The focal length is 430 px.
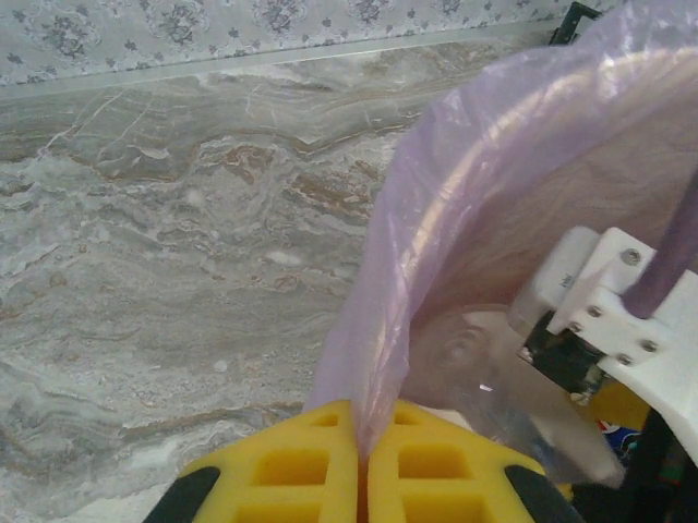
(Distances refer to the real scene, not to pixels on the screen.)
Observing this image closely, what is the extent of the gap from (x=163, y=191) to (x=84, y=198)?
0.073 metres

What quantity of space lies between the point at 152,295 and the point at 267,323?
107 millimetres

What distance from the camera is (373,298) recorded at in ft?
0.271

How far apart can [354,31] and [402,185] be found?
1.774ft

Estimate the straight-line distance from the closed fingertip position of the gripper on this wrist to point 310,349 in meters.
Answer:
0.294

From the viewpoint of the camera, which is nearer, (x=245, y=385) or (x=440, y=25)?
(x=245, y=385)

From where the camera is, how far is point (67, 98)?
0.458m

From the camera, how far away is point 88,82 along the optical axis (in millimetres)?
474

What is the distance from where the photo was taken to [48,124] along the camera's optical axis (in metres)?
0.442

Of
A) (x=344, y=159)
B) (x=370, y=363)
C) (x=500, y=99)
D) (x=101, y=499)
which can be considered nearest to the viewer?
(x=370, y=363)

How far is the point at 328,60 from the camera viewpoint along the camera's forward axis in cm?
52.8

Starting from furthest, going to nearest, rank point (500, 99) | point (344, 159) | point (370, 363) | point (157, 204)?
point (344, 159)
point (157, 204)
point (500, 99)
point (370, 363)

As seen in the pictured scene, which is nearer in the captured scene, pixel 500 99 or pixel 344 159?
pixel 500 99

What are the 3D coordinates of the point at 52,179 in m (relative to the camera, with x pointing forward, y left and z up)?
(0.417, 0.297, 0.082)

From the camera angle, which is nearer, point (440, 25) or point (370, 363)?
point (370, 363)

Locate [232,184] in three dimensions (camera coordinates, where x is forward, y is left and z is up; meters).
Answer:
(0.439, 0.125, 0.080)

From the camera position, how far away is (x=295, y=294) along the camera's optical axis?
400 millimetres

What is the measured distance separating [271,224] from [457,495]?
38.8 cm

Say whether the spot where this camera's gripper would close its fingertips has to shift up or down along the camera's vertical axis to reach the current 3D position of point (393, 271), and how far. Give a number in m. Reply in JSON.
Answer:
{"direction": "up", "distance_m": 0.033}

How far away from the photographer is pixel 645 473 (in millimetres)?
130

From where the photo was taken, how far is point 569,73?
10.5 cm

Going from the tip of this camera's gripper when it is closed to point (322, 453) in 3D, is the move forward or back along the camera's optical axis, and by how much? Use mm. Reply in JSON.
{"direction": "back", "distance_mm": 24}

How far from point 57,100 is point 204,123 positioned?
15.8 centimetres

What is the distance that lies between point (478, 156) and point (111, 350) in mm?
366

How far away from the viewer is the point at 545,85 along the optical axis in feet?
0.341

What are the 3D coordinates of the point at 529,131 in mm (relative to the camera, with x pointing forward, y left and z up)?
(103, -43, 32)

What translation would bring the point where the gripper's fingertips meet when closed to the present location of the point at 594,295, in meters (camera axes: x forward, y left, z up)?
(0.025, -0.065, 0.026)
